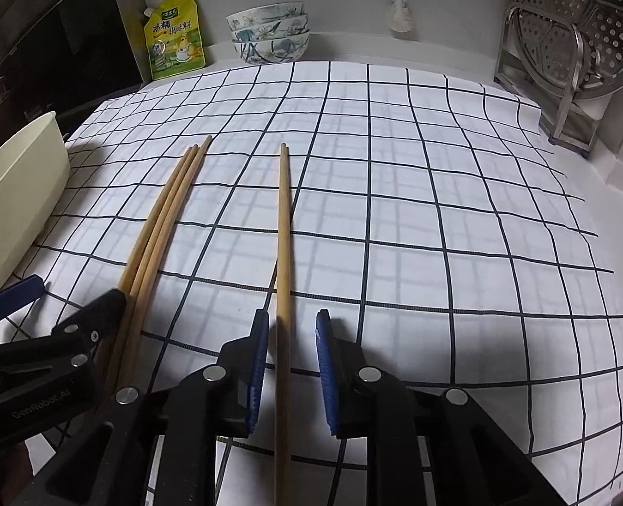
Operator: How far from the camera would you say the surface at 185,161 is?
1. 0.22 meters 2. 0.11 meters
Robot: 1
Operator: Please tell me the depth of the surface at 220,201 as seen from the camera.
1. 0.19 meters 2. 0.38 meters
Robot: 1
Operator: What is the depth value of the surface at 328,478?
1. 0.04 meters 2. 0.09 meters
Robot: 2
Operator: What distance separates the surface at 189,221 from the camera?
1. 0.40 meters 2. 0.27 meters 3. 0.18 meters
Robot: 3
